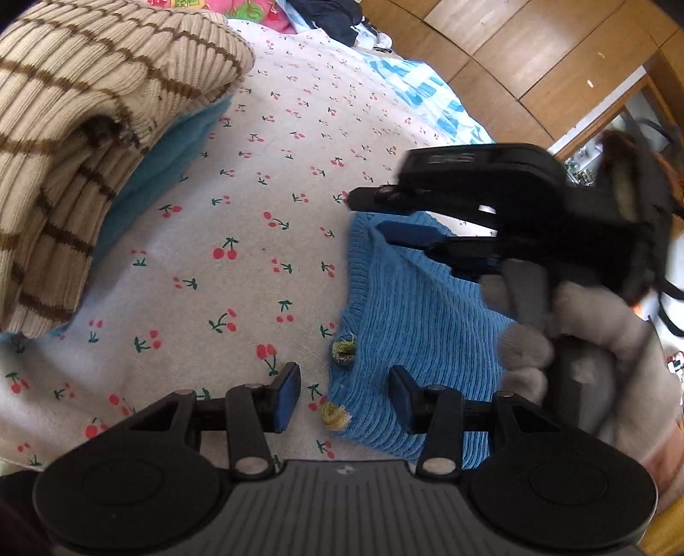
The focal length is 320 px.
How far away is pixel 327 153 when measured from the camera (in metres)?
0.271

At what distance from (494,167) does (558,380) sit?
3.75 inches

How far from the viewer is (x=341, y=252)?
0.222 metres

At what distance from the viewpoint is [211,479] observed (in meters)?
0.053

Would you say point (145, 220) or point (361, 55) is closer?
point (145, 220)

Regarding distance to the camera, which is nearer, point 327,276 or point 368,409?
point 368,409

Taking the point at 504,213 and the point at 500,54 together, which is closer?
the point at 504,213

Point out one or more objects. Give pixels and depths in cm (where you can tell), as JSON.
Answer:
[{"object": "teal garment", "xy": [167, 167], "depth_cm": 16.2}, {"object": "cherry-print sheet", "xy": [256, 205], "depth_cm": 19.6}, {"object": "small blue ribbed knit sweater", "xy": [410, 316], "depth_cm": 20.5}, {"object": "folded beige brown-striped sweater", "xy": [86, 141]}]

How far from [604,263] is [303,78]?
1.279 feet

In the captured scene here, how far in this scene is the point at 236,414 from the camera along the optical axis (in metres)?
0.081

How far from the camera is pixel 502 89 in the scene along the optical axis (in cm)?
159.7

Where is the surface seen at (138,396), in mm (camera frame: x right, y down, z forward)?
(-88, 42, 110)

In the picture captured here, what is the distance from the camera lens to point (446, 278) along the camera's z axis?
0.265 metres

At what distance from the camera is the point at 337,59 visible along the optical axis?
1.481 ft

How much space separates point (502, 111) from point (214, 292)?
7.550 feet

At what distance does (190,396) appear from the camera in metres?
0.089

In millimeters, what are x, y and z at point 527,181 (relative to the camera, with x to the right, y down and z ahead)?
(75, -48, 110)

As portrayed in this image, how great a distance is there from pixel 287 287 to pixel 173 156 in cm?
11.0
